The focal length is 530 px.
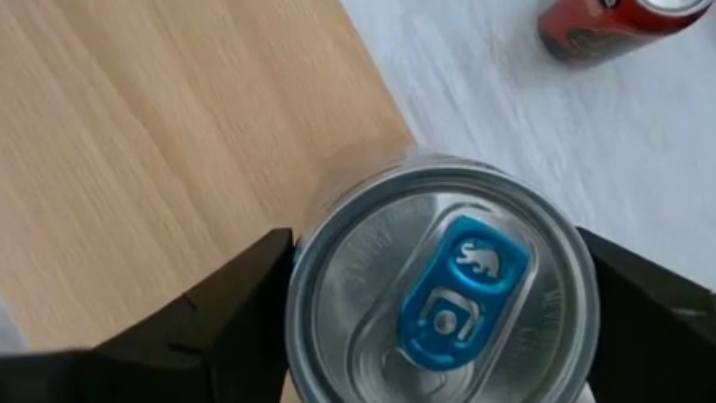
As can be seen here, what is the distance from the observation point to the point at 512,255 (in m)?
0.084

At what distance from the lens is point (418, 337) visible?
85 mm

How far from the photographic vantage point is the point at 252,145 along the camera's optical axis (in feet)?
0.764

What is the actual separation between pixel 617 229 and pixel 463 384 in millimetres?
335

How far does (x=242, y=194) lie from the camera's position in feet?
0.770

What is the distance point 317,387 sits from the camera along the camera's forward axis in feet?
0.284

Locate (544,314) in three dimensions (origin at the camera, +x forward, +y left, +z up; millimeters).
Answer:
(86, -31, -18)

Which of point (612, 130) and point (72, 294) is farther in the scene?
point (612, 130)

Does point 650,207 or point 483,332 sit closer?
point 483,332

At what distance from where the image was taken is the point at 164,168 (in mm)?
235

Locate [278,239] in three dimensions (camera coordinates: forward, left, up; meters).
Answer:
(0.104, 0.015, -0.007)

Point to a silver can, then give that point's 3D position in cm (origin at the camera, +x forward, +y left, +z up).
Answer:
(435, 309), at (8.4, -1.2, -1.7)

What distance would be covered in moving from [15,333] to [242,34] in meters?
0.304

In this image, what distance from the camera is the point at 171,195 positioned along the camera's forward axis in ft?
0.774

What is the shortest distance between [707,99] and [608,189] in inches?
3.85

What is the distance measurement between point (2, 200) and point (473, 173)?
0.764 feet

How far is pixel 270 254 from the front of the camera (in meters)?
0.094
